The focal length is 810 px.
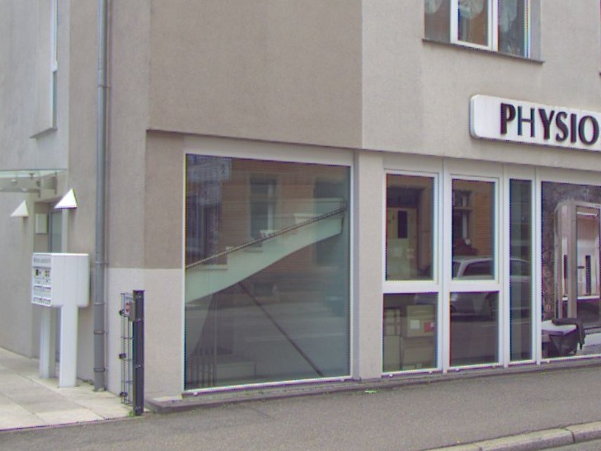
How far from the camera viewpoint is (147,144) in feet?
25.7

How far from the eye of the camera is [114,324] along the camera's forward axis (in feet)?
27.0

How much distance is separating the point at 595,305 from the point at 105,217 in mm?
7152

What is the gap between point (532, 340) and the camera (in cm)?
1098

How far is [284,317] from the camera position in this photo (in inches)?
409

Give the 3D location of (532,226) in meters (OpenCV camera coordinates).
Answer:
(3.08, 0.02, 11.00)

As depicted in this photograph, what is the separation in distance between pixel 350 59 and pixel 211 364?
425 centimetres

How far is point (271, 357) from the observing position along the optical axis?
11030 millimetres

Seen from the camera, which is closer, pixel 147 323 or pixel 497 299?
pixel 147 323

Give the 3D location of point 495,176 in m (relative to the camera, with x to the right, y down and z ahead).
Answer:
(2.52, -0.61, 10.68)

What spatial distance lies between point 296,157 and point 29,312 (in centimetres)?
463

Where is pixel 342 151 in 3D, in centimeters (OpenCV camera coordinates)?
(47, -81, 927)

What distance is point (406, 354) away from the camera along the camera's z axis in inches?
390

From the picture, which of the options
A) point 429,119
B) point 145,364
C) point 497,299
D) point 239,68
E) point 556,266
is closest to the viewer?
point 145,364

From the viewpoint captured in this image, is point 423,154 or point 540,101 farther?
point 540,101

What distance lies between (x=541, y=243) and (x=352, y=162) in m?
3.44

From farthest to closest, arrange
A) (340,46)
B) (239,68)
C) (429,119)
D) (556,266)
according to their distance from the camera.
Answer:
1. (556,266)
2. (429,119)
3. (340,46)
4. (239,68)

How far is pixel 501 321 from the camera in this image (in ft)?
34.9

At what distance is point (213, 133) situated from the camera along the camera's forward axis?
8.37 m

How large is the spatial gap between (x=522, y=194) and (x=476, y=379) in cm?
309

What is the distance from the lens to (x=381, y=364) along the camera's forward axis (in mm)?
9545

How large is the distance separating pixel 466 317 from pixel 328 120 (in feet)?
21.5

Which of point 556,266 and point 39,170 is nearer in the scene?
point 39,170
